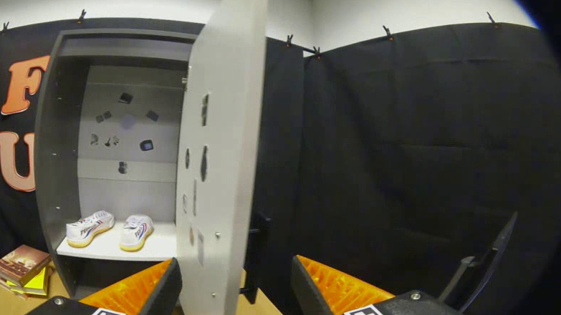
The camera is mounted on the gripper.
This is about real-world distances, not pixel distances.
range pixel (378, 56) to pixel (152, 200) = 1165 millimetres
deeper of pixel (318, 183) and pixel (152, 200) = Pixel (318, 183)
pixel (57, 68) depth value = 307 millimetres
